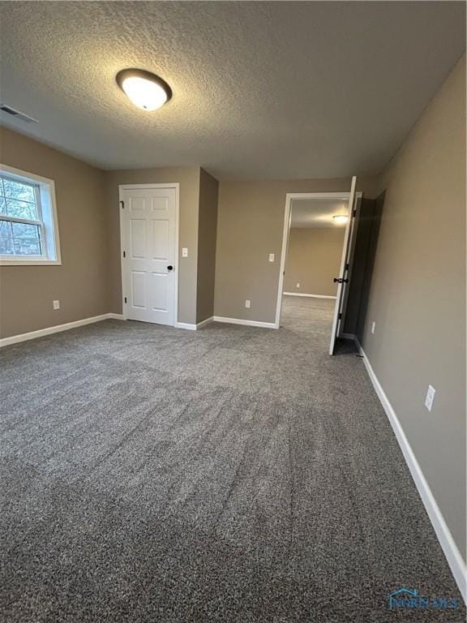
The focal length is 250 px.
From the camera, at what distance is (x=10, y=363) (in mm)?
2453

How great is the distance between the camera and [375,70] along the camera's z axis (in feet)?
5.25

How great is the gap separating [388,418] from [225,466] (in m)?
1.30

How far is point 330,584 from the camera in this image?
90cm

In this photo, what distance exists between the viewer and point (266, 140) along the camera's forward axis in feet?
8.61

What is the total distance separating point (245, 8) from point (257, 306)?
3.39 meters

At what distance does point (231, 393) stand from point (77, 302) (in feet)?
9.75

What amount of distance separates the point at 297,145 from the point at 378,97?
37.0 inches

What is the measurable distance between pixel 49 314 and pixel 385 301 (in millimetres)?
4088

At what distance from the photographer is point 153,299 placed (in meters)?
4.11

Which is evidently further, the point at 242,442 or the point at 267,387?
the point at 267,387

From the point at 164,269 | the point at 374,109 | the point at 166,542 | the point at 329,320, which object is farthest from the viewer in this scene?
the point at 329,320

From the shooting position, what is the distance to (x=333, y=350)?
128 inches

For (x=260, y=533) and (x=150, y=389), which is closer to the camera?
(x=260, y=533)

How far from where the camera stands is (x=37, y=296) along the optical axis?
3.20 meters

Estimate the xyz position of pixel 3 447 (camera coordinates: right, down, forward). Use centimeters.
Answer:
(-133, 79, 144)

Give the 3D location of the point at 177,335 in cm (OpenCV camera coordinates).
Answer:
(-83, 35, 364)

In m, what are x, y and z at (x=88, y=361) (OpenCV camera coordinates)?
(-1.52, 0.52, 2.61)

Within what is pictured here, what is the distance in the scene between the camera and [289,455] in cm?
150

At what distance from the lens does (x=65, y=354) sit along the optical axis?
276 centimetres

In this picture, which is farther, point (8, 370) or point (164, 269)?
point (164, 269)

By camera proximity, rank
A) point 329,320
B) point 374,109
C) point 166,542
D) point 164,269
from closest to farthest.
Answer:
1. point 166,542
2. point 374,109
3. point 164,269
4. point 329,320

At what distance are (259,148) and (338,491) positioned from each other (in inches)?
125
